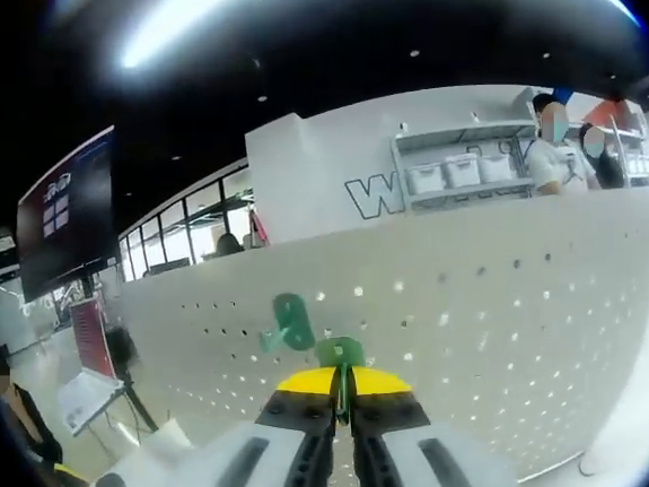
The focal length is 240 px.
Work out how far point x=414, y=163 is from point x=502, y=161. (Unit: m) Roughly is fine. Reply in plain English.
About 0.9m apart.
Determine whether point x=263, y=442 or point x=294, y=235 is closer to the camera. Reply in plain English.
The closer one is point x=263, y=442.
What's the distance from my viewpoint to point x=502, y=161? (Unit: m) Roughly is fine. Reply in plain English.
1.5m.
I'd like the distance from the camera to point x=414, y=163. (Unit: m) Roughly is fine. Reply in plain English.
Depth: 2.3m.
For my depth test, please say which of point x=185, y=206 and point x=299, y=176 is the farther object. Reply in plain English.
Point x=185, y=206 is farther.
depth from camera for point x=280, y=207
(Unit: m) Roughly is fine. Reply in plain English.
Maybe 2.7m.
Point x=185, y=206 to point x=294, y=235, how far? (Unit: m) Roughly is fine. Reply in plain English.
About 3.0m, straight-line.
